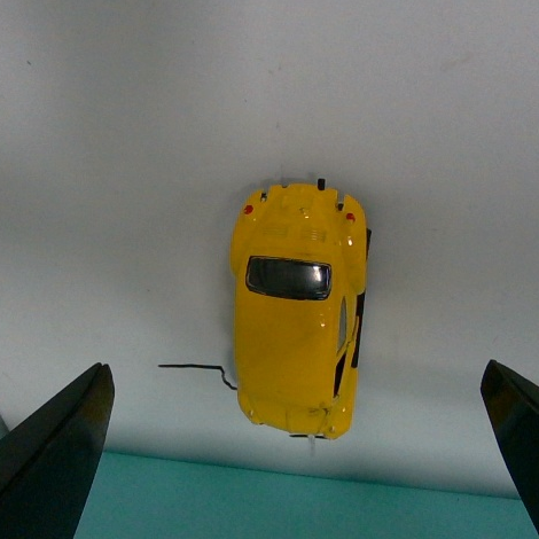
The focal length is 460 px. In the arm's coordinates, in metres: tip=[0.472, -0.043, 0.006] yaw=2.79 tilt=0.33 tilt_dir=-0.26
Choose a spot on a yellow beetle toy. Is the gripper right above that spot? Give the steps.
Yellow beetle toy: at (297, 309)
Going straight down, the gripper lands at: (323, 273)
Gap right in the image ≈ -0.006 m
Gap up in the image ≈ -0.011 m
Image right, in the arm's axes = (cos(yaw), sin(yaw)) = (cos(2.79), sin(2.79)) = (-0.939, 0.344)
Image up, in the arm's axes = (-sin(yaw), cos(yaw)) = (-0.344, -0.939)
Move = gap right × image right + gap up × image up = -0.006 × (-0.939, 0.344) + (-0.011) × (-0.344, -0.939) = (0.009, 0.008) m
Target = tip + move = (0.472, -0.043) + (0.009, 0.008) = (0.481, -0.035) m
Distance to move = √(0.009² + 0.008²) = 0.012 m
Lined up (within 0.02 m)? 0.012 < 0.02, so yes
